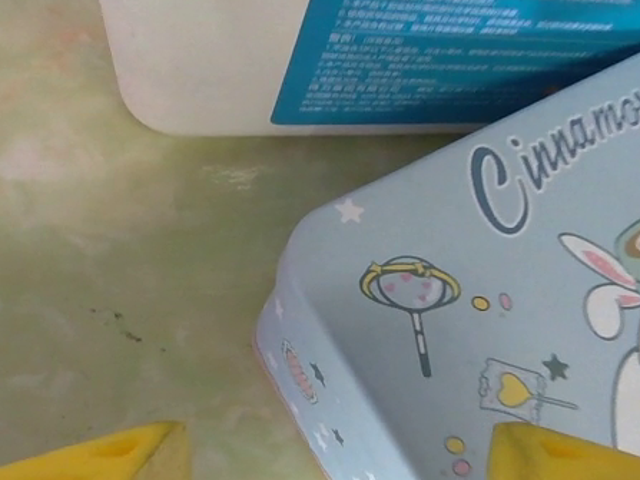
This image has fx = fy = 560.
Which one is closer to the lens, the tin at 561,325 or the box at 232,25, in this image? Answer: The tin is closest.
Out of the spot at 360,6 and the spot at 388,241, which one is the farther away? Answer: It's the spot at 360,6.
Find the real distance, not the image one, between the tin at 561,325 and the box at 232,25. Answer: Just about 110 mm.
